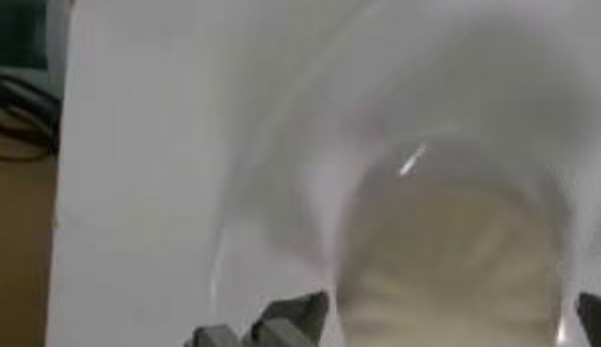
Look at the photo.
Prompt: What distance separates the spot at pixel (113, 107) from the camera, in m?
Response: 0.276 metres

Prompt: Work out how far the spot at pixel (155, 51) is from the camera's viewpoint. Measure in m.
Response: 0.273 metres

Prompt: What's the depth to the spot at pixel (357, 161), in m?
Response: 0.248 metres

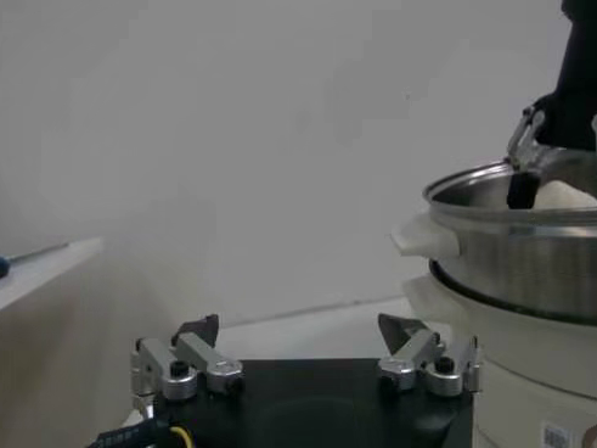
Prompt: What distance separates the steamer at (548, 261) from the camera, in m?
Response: 0.265 metres

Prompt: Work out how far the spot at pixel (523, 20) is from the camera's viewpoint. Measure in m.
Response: 0.615 metres

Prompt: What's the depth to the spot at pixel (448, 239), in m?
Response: 0.323 metres

